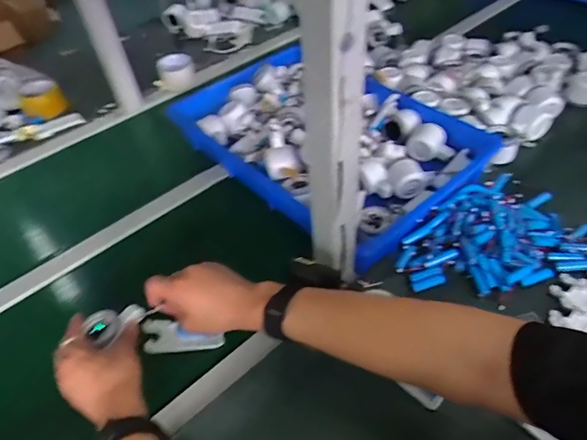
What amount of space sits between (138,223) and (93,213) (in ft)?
1.329

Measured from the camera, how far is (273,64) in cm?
92.3

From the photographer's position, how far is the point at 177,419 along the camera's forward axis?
0.523 meters

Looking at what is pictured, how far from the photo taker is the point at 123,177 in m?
1.163

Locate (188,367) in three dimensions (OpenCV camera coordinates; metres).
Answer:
(-0.167, 0.235, 0.667)

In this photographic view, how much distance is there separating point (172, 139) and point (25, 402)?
675 mm

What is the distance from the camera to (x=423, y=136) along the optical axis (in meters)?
0.764

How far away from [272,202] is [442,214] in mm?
282

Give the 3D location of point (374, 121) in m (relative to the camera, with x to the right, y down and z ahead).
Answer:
(0.155, -0.189, 0.799)

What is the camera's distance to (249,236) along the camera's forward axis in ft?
2.947

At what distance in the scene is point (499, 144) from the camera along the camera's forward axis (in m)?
0.770

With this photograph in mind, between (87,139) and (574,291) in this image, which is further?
(87,139)

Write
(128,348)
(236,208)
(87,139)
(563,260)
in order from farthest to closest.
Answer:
1. (87,139)
2. (236,208)
3. (563,260)
4. (128,348)

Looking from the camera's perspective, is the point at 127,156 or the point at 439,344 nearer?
the point at 439,344

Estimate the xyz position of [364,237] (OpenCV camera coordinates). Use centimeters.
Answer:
(10.5, 2.6, 61.7)

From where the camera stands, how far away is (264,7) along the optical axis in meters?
1.316

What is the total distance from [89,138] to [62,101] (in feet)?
0.421

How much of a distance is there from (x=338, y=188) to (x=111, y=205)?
93.7 centimetres

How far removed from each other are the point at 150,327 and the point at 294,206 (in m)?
0.286

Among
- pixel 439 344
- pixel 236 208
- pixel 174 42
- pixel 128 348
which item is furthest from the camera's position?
pixel 174 42

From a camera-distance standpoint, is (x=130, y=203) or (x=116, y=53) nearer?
(x=116, y=53)

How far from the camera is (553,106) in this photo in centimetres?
81.7

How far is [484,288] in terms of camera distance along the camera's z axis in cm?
61.4
